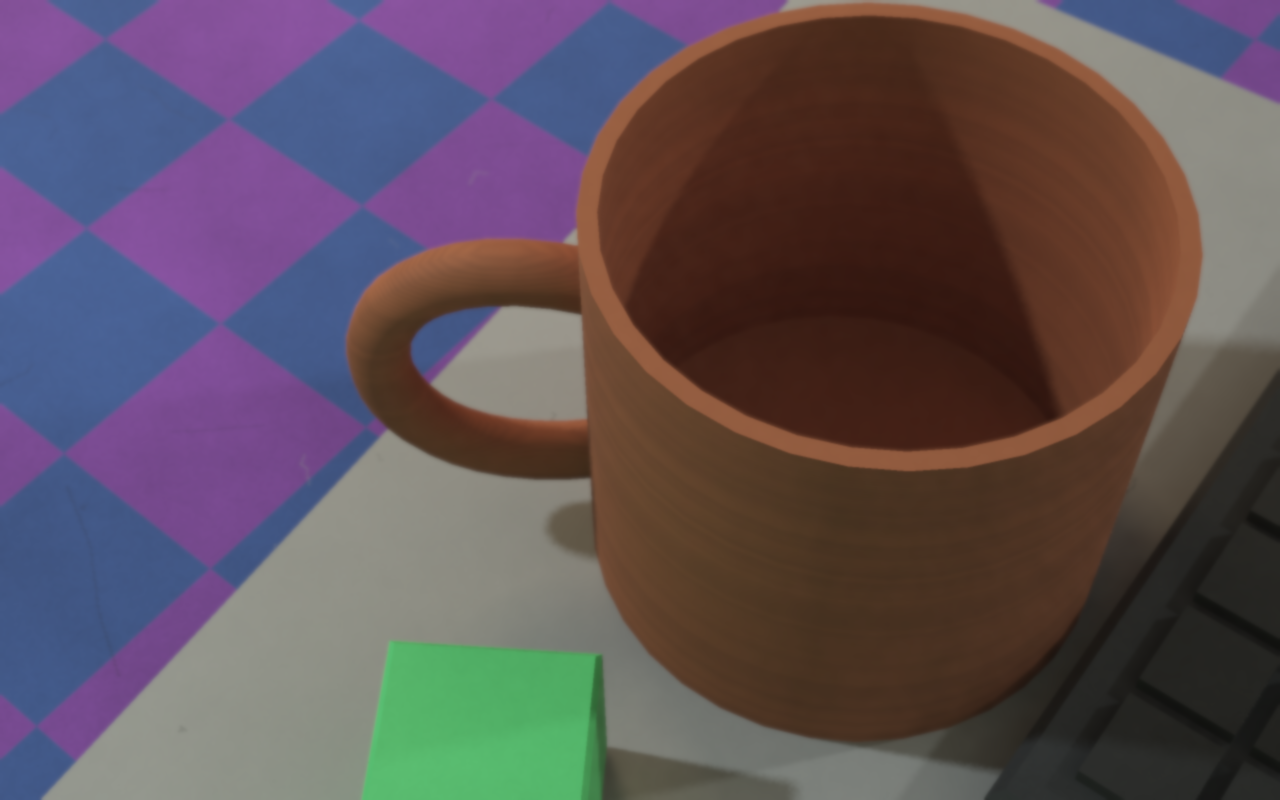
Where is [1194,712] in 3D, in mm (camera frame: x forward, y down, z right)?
(280, 47, 84)

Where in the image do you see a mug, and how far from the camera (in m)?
(850, 312), 0.341 m

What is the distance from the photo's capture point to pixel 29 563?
0.32m

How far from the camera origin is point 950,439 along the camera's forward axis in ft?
1.07

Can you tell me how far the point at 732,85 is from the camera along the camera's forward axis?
0.945 ft

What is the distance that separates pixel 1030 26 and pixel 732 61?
133mm

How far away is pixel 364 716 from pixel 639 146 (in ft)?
0.33

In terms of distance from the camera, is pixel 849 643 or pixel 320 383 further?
pixel 320 383

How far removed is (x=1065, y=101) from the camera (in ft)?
0.92

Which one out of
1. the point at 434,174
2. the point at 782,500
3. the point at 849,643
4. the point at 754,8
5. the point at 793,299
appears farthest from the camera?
the point at 754,8

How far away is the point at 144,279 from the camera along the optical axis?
35.5cm

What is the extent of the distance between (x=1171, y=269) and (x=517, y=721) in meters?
0.11

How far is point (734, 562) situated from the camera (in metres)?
0.26

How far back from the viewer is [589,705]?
266mm

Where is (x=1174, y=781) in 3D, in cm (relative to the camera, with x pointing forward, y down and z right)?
(27.3, 5.6, 7.9)

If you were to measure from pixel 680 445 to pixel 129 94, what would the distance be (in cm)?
18.9

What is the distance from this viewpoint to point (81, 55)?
0.39 metres

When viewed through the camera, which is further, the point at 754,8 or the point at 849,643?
the point at 754,8
